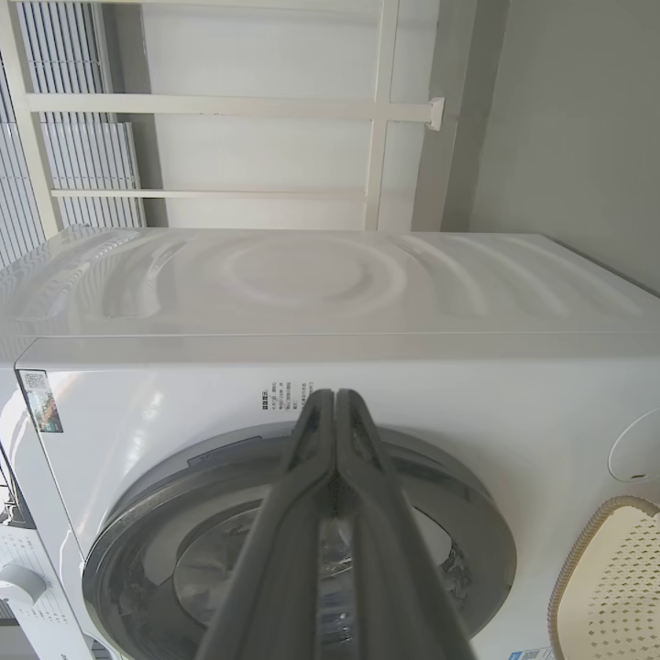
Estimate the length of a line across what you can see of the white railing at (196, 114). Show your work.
Actual span ≈ 91.5 cm
Edges: (16, 119), (442, 108)
Span in pixels = √((442 − 16)² + (119 − 108)²) = 426 px
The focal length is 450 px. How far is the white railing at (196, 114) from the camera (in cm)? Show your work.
Distance = focal length × actual span / span in pixels = 450 × 91.5 / 426 = 96.7 cm
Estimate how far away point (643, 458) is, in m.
0.446
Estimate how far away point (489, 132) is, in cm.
96.6
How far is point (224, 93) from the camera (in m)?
1.050
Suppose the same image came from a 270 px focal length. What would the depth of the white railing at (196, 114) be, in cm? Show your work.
Distance = focal length × actual span / span in pixels = 270 × 91.5 / 426 = 58.0 cm
